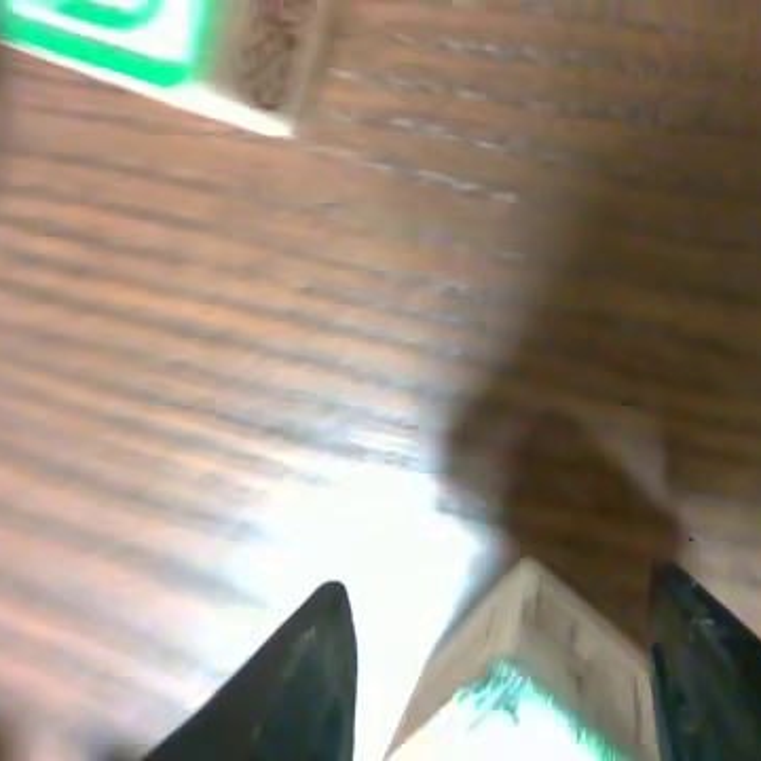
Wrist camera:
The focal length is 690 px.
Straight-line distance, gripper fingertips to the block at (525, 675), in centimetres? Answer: The block at (525, 675) is 0.9 cm away.
